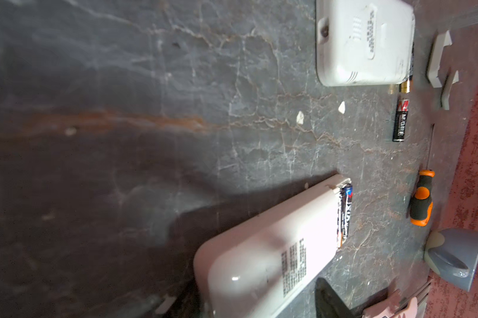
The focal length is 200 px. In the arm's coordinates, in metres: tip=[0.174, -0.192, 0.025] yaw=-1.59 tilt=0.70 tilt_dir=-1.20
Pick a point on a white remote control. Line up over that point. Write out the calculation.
White remote control: pixel (267, 251)
Going straight down, the gripper lands at: (255, 291)
Offset right in the picture ≈ 0.006 m
Offset up in the picture ≈ 0.018 m
Picture right, in the arm's axes = (cos(yaw), sin(yaw)) = (cos(-1.59), sin(-1.59)) = (-0.019, -1.000)
Picture up, in the arm's axes = (-sin(yaw), cos(yaw)) = (1.000, -0.019)
Move = offset right · picture right + offset up · picture up = 0.006 · (-0.019, -1.000) + 0.018 · (1.000, -0.019) = (0.018, -0.006) m
New position = tip + move = (0.174, -0.192) + (0.018, -0.006) = (0.192, -0.198) m
Length of the move = √(0.018² + (-0.006)²) = 0.019 m
Already lined up (within 0.02 m)? 0.019 < 0.02, so yes
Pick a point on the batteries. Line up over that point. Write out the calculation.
Batteries: pixel (344, 215)
Going straight down, the gripper lands at: (255, 291)
Offset right in the picture ≈ 0.085 m
Offset up in the picture ≈ 0.013 m
Picture right, in the arm's axes = (cos(yaw), sin(yaw)) = (cos(-1.59), sin(-1.59)) = (-0.019, -1.000)
Picture up, in the arm's axes = (-sin(yaw), cos(yaw)) = (1.000, -0.019)
Move = offset right · picture right + offset up · picture up = 0.085 · (-0.019, -1.000) + 0.013 · (1.000, -0.019) = (0.011, -0.085) m
New position = tip + move = (0.174, -0.192) + (0.011, -0.085) = (0.185, -0.277) m
Length of the move = √(0.011² + (-0.085)²) = 0.086 m
Already lined up (within 0.02 m)? 0.086 ≥ 0.02, so no
